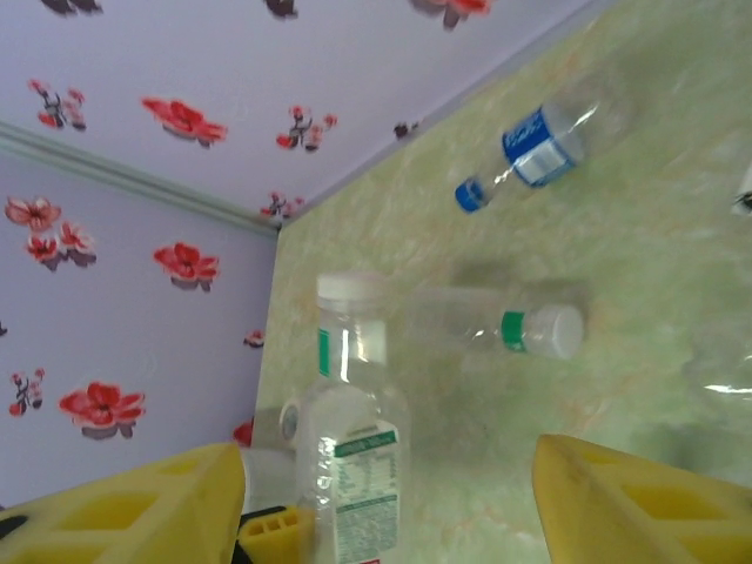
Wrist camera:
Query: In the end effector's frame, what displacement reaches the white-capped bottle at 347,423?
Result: left by 1.9 cm / down by 10.3 cm / forward by 12.6 cm
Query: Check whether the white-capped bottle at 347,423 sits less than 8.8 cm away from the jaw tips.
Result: no
